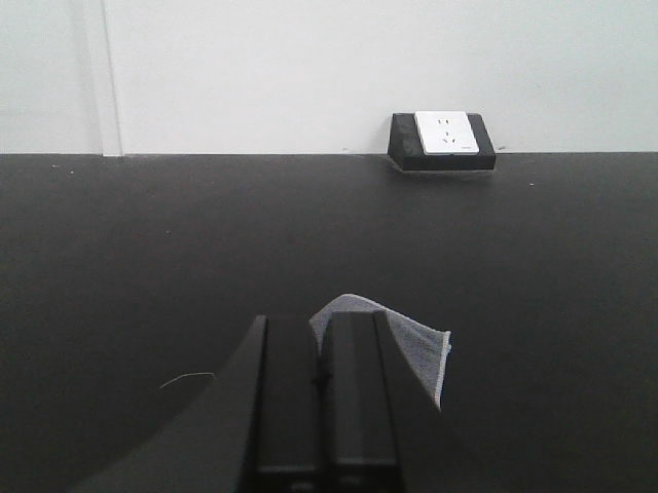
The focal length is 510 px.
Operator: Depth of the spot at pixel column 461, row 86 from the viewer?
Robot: About 812 mm.
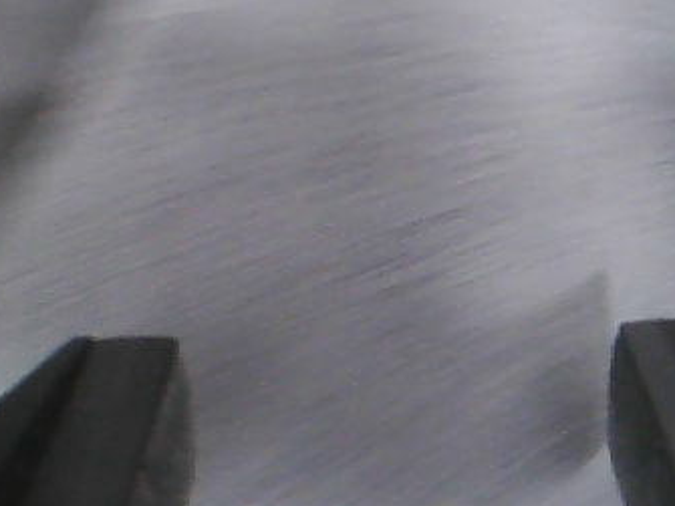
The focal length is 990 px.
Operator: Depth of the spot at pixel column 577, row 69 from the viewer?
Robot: About 140 mm.
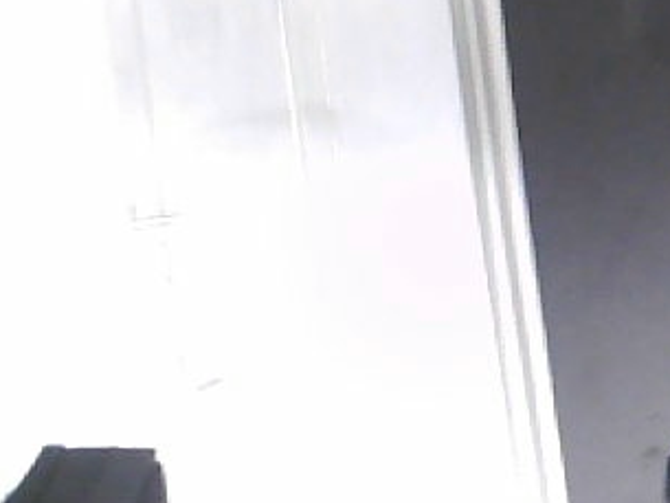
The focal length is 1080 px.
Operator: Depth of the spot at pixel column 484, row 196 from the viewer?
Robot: About 272 mm.
